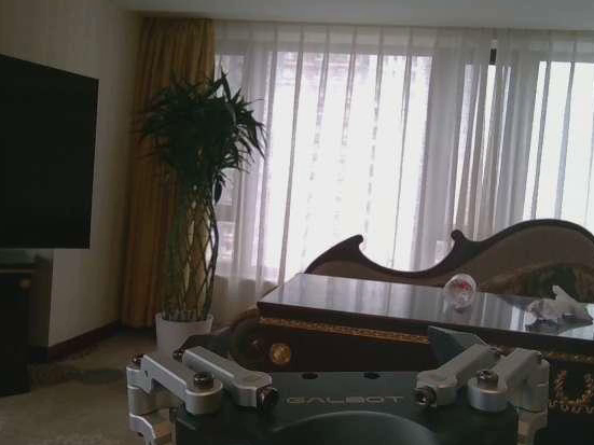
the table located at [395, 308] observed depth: 84 cm.
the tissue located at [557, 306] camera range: 90 cm.
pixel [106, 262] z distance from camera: 288 cm.
